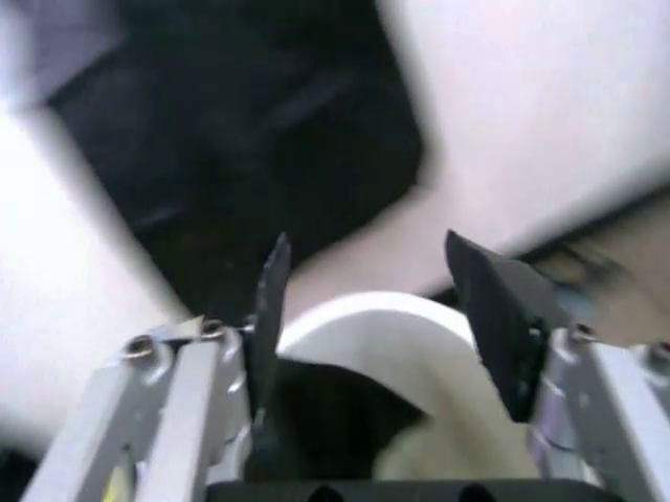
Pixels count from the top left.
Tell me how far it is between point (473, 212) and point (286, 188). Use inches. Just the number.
9.7
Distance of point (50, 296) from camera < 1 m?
yep
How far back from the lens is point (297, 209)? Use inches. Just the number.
14.0
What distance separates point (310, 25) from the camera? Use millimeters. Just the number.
277
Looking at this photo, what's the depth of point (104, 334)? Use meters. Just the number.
0.488
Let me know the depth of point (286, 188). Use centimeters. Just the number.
34.5
